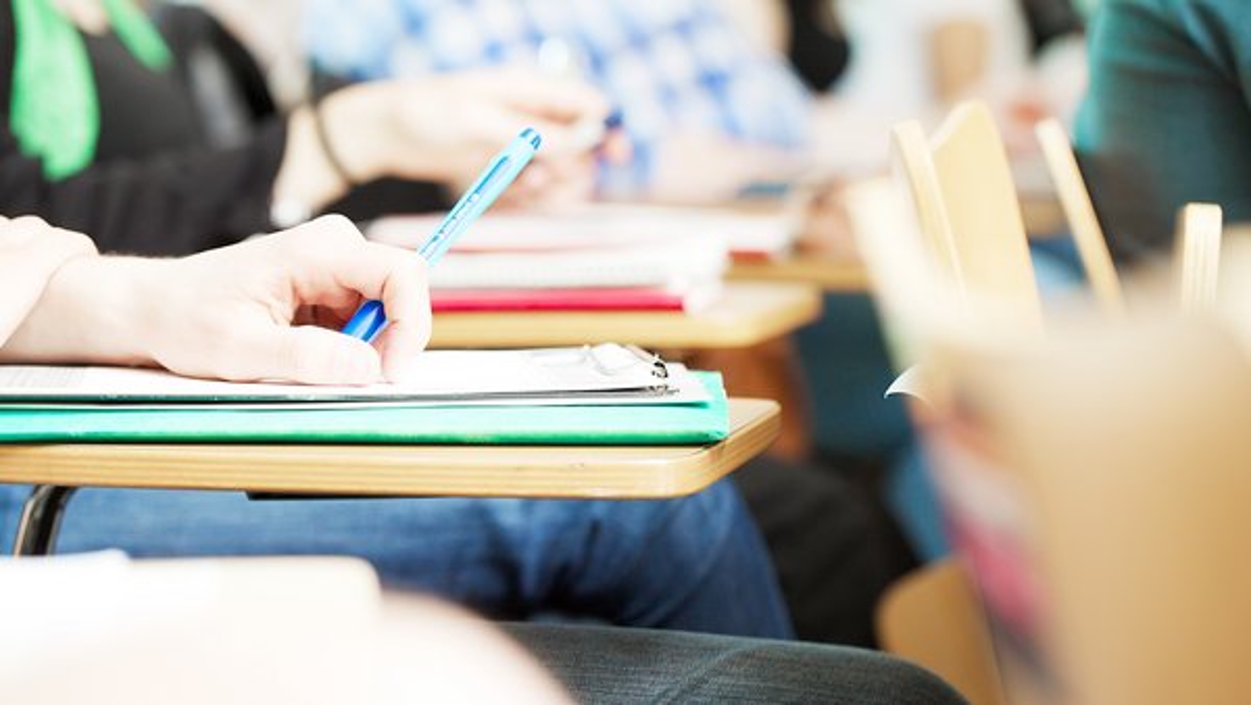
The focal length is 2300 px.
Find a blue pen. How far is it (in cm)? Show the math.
Position in the image: (457, 222)
Edge pixels: (353, 336), (536, 132)
Apparent size = sqrt((536 - 353)^2 + (336 - 132)^2) = 274 px
Actual size: about 12.7 cm
Distance from the camera = focal length * actual size / apparent size = 2300 * 12.7 / 274 = 106.6 cm
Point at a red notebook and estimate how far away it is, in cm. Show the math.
Position in the image: (555, 299)
Edge pixels: (430, 299), (684, 299)
Apparent size = 684 - 430 = 254 px
Actual size: about 14.2 cm
Distance from the camera = focal length * actual size / apparent size = 2300 * 14.2 / 254 = 128.6 cm
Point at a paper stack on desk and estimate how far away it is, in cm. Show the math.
Position in the image: (591, 259)
Edge pixels: (374, 238), (787, 247)
Apparent size = sqrt((787 - 374)^2 + (247 - 238)^2) = 413 px
Actual size: about 23.7 cm
Distance from the camera = focal length * actual size / apparent size = 2300 * 23.7 / 413 = 132.0 cm
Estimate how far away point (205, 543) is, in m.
1.196
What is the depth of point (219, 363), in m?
1.013
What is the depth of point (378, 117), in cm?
145.7
